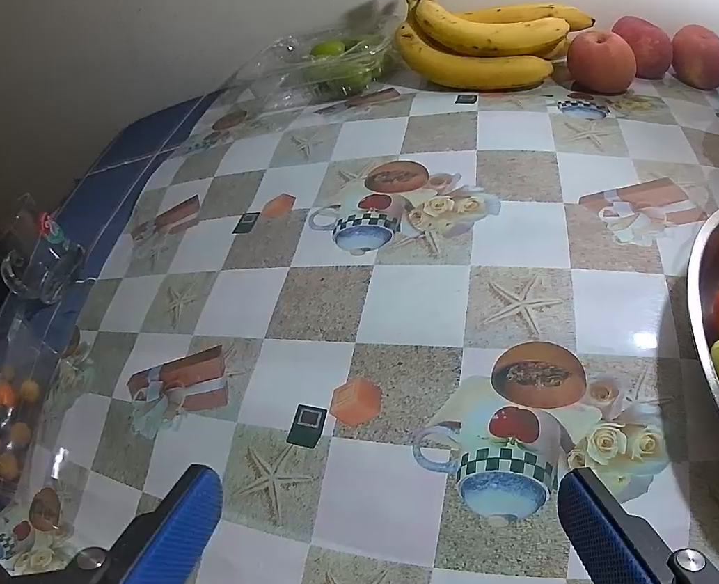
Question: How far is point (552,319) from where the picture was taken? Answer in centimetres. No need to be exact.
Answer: approximately 23 centimetres

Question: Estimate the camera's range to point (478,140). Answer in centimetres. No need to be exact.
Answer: approximately 35 centimetres

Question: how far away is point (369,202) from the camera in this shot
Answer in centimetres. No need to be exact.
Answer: approximately 34 centimetres

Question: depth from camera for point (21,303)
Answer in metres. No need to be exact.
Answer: approximately 0.42 metres

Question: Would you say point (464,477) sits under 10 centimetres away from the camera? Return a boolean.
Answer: false

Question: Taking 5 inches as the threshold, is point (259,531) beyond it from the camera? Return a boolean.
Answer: true

